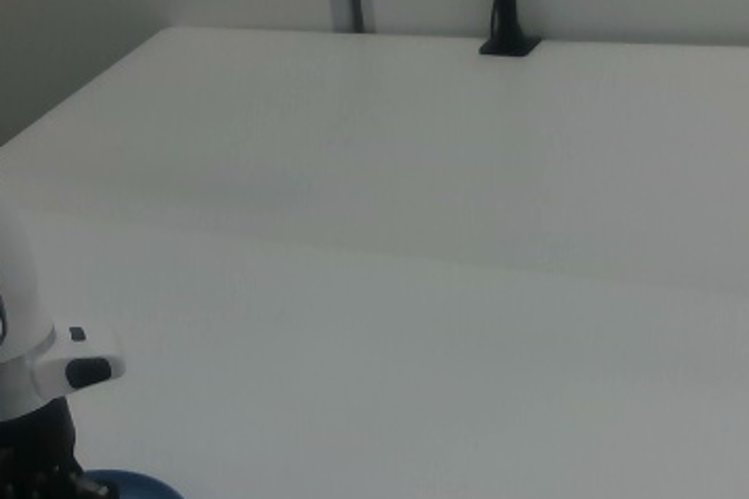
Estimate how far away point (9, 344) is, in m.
0.89
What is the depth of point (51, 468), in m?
0.95
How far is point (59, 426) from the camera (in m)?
0.95
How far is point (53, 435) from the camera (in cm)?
94.4
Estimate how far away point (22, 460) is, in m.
0.94
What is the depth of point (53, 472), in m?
0.96
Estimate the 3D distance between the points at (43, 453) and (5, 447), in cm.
2.8
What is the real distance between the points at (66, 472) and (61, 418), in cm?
4.3
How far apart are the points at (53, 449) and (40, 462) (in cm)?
1.3
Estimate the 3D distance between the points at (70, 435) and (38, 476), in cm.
4.1
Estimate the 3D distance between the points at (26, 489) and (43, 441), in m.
0.07
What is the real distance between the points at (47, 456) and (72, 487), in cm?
3.5
